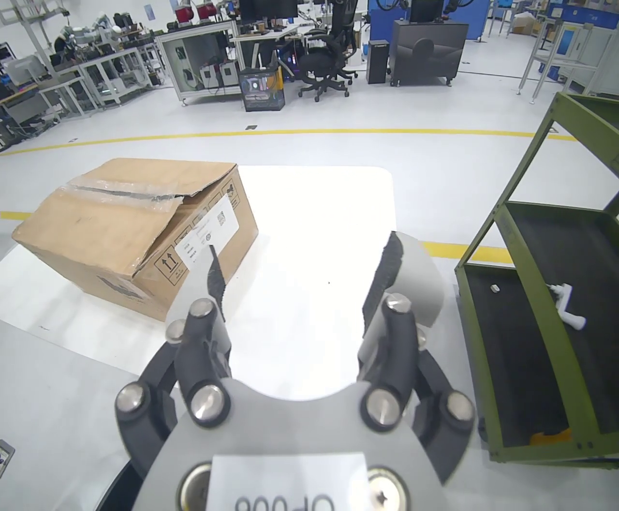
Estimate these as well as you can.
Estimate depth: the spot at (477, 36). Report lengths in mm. 4156 millimeters
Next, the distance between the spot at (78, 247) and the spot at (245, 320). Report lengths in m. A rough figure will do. 0.25 meters
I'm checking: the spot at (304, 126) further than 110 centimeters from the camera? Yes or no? Yes
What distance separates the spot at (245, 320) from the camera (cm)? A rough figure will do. 38 centimeters
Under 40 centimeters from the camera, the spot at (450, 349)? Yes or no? No
